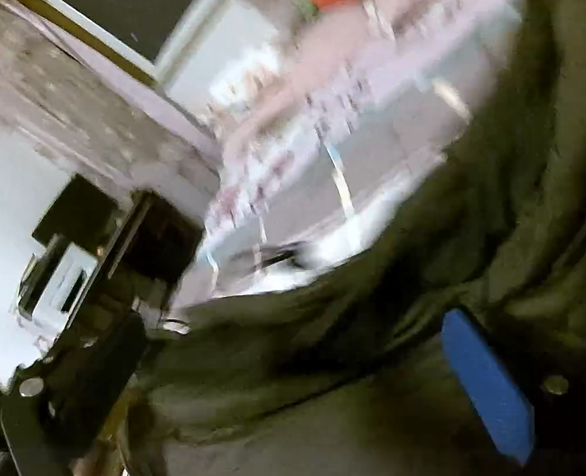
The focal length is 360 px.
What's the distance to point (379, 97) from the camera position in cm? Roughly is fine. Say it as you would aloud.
Sixty centimetres.
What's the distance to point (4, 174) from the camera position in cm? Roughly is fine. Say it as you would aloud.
One hundred sixty centimetres.
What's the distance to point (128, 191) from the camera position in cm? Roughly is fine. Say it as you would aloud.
One hundred ninety-three centimetres.
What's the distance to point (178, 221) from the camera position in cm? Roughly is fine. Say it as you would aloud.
One hundred ninety-two centimetres.
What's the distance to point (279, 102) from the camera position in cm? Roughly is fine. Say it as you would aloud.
One hundred one centimetres.
